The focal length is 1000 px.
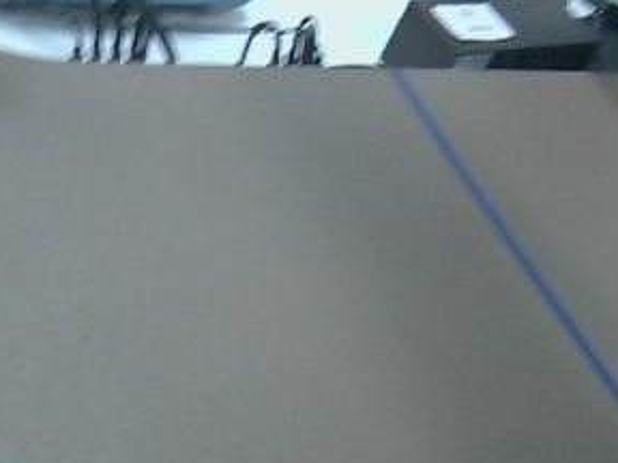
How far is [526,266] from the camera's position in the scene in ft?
2.557

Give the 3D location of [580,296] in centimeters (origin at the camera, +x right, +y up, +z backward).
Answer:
(21.0, -5.1, -77.3)

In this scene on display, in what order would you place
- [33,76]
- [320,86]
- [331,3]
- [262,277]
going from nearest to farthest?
[262,277] → [33,76] → [320,86] → [331,3]

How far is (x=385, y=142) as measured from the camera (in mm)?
833

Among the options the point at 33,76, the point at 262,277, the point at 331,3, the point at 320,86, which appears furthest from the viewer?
the point at 331,3

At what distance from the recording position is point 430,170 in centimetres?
82.8

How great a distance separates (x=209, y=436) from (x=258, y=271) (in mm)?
159

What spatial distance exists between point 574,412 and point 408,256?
0.168m

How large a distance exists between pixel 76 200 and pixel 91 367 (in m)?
0.147

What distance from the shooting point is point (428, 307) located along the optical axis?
27.72 inches

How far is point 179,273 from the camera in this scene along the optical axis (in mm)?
635

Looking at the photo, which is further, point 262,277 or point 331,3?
point 331,3

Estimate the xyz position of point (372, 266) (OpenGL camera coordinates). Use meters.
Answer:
(0.045, -0.026, -0.718)

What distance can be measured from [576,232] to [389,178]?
162 mm

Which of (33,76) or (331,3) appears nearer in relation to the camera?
(33,76)

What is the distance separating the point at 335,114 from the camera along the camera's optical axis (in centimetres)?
84.0

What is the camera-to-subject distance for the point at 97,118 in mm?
723

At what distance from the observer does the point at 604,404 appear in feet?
2.272

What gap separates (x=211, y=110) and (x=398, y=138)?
0.160 m

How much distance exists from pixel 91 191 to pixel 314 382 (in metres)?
0.198

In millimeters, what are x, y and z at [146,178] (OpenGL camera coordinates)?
(-112, 36, -696)

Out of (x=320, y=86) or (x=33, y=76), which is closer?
(x=33, y=76)

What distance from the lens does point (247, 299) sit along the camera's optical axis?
2.097 ft
